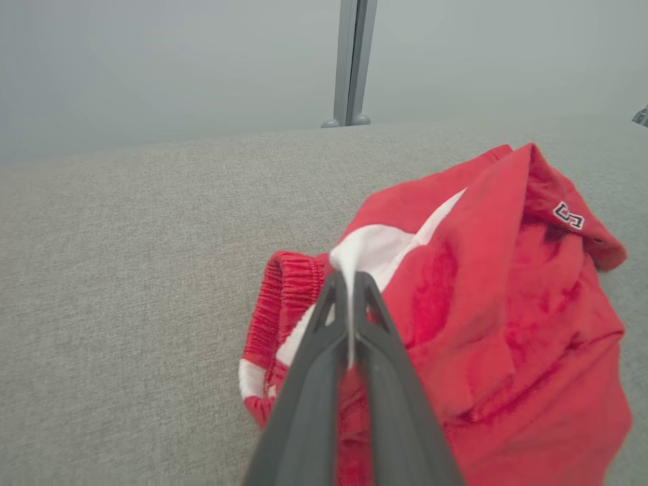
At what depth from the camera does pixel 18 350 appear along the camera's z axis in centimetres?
16.3

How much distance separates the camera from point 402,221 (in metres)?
0.144

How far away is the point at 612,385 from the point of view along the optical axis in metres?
0.125

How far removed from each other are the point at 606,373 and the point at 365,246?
12.0 centimetres

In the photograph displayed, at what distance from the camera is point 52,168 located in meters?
0.285

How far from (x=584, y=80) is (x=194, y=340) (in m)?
1.097

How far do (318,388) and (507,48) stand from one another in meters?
0.872

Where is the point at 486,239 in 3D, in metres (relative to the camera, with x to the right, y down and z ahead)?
(0.060, -0.001, 0.116)

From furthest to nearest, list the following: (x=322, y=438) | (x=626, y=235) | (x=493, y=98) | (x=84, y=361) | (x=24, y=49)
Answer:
1. (x=493, y=98)
2. (x=24, y=49)
3. (x=626, y=235)
4. (x=84, y=361)
5. (x=322, y=438)

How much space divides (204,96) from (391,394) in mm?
628

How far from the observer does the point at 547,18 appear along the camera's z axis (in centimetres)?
66.4

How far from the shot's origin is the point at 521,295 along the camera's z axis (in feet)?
0.459

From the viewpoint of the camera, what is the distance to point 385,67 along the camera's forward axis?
65.7 cm

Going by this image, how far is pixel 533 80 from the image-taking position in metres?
0.764

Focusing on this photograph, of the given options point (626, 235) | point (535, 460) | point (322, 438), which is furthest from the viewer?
point (626, 235)

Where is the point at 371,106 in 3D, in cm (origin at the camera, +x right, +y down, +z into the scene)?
(10.3, -28.9, 70.5)

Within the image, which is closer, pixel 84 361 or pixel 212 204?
pixel 84 361

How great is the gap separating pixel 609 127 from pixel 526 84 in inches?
16.93

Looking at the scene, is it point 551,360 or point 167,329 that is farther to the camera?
point 167,329

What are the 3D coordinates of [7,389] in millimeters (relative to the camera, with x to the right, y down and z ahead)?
(-140, 65, 150)

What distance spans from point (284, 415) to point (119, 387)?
12.8cm

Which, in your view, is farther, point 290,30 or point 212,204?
point 290,30

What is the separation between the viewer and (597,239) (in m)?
0.176
